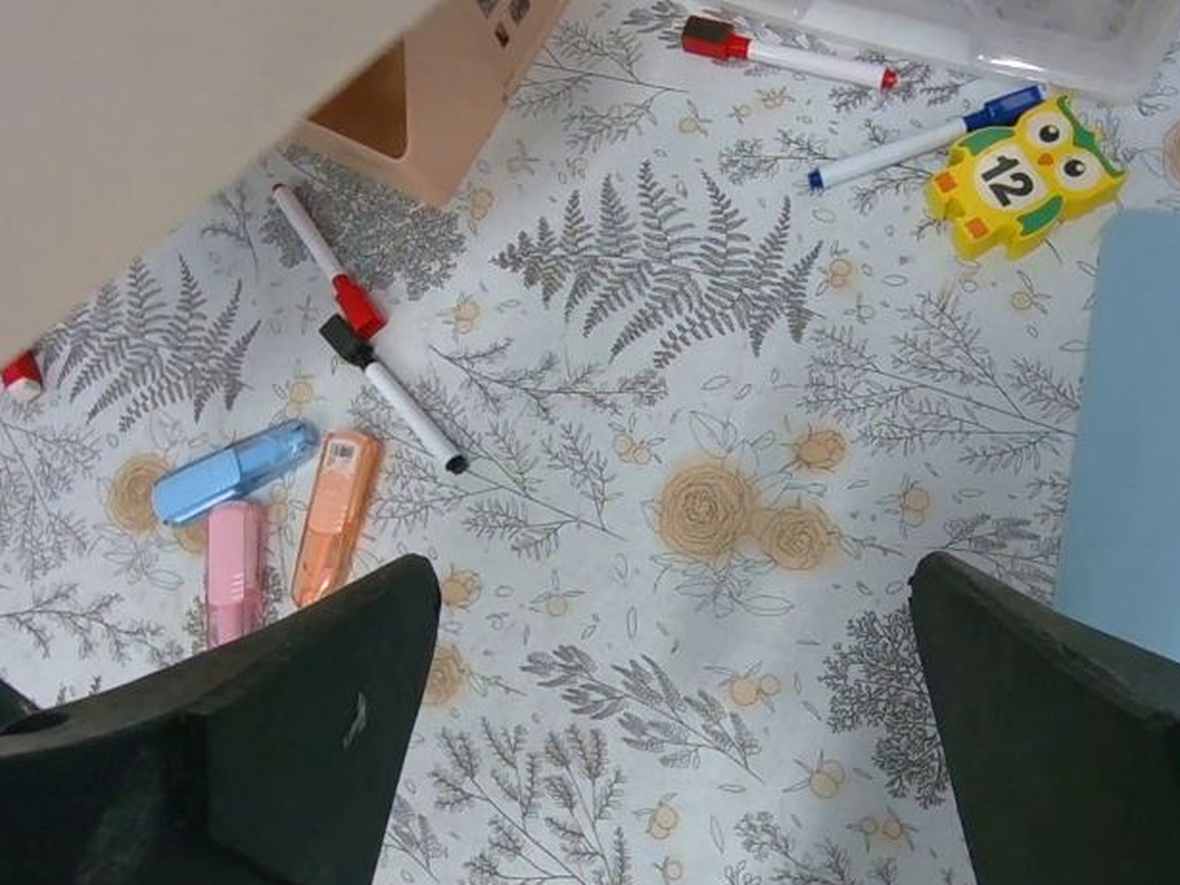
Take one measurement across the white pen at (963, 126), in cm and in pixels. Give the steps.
Real span: about 10.7 cm
Opposite edges: (812, 185), (1046, 94)
Apparent span = sqrt((1046 - 812)^2 + (185 - 94)^2) = 251 px
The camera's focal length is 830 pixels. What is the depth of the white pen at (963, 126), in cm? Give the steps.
Distance from the camera = focal length * real span / apparent span = 830 * 10.7 / 251 = 35.4 cm
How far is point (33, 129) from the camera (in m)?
0.239
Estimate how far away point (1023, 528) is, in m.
0.335
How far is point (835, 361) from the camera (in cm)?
36.4
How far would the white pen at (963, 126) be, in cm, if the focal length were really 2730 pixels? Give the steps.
Distance from the camera = focal length * real span / apparent span = 2730 * 10.7 / 251 = 116.4 cm
